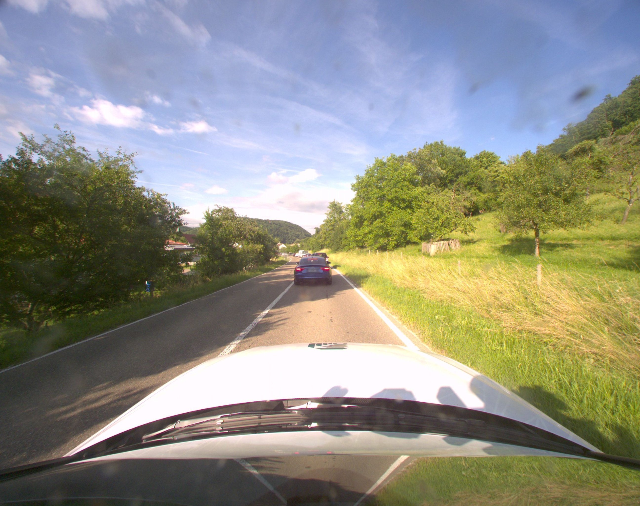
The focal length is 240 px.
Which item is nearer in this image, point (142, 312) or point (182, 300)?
point (142, 312)

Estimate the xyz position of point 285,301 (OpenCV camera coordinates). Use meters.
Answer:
(-1.25, 1.56, 7.66)

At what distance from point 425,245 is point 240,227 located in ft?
62.6

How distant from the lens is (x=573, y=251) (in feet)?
38.5

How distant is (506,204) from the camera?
1205 cm

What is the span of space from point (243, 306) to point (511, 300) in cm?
653

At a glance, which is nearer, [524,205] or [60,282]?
[60,282]

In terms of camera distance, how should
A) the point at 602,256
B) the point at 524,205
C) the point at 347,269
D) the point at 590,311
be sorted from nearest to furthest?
the point at 590,311
the point at 602,256
the point at 524,205
the point at 347,269

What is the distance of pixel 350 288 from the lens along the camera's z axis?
1025 centimetres

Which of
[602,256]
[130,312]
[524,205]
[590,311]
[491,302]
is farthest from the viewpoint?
[524,205]

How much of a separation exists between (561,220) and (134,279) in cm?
1828

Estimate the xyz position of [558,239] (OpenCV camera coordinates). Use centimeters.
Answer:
(1493, -75, 1529)

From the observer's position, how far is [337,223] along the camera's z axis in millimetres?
61440

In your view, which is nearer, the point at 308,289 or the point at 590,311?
the point at 590,311

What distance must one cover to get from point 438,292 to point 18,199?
36.8 ft

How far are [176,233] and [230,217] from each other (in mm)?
18680

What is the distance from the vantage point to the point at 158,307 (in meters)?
6.80

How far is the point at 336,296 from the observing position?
834 centimetres

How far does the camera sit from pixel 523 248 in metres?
14.0

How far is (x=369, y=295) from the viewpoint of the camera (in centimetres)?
865

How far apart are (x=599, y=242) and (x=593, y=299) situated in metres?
12.2

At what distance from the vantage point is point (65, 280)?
257 inches

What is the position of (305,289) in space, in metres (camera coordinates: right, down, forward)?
(-0.83, 1.59, 10.15)
